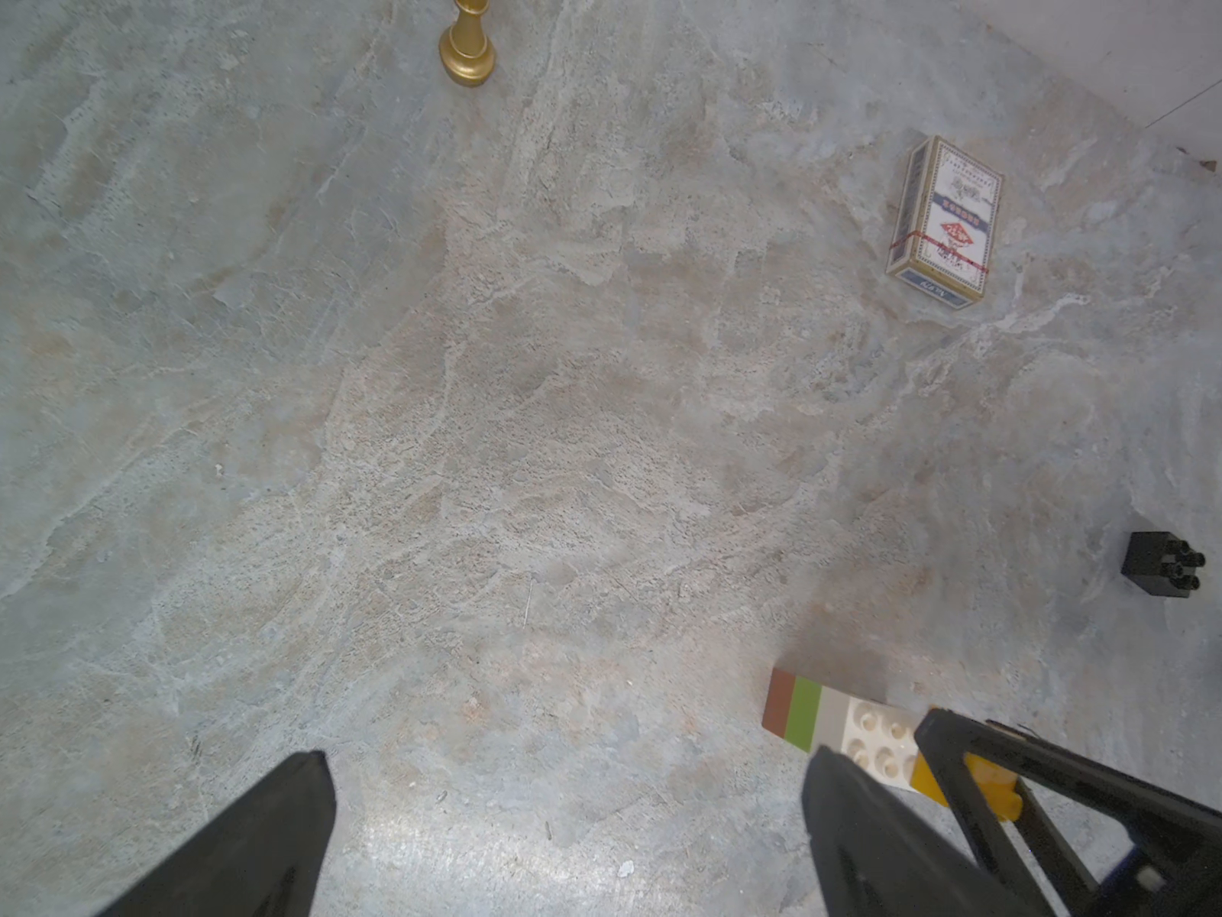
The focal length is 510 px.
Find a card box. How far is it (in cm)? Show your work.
Location: (942, 221)
Edge pixels: (932, 296), (962, 151)
Size in pixels = √((962 - 932)² + (296 - 151)²) = 148 px
Actual size ≈ 9.0 cm
Distance = focal length · actual size / size in pixels = 510 · 9.0 / 148 = 31.0 cm
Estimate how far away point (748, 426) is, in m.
0.291
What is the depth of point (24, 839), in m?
0.201
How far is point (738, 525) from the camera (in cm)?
28.4
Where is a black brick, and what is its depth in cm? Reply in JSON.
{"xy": [1162, 565], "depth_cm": 33.3}
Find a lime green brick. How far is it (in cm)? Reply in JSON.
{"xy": [806, 711], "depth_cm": 25.0}
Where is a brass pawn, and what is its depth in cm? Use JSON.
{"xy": [466, 46], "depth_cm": 26.0}
